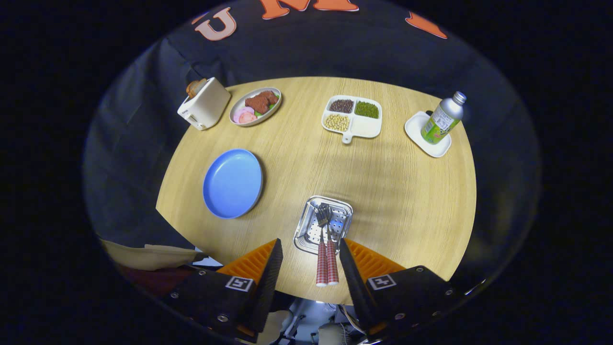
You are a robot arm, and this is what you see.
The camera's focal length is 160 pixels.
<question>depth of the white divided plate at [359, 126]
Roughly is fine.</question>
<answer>approx. 360mm</answer>
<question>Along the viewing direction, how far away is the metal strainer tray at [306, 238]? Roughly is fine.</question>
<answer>approx. 300mm</answer>
